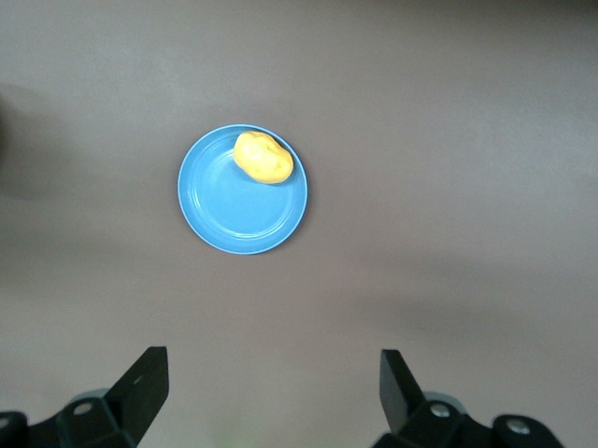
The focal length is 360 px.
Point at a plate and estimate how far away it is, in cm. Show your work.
Position in the image: (241, 215)
Edges: (177, 189), (306, 189)
Size in the image = 306 - 177 = 129 px
True size: about 20.0 cm
Distance = focal length * true size / size in the image = 360 * 20.0 / 129 = 55.8 cm
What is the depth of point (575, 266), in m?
0.574
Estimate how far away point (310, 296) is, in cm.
59.9
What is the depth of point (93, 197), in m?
0.585
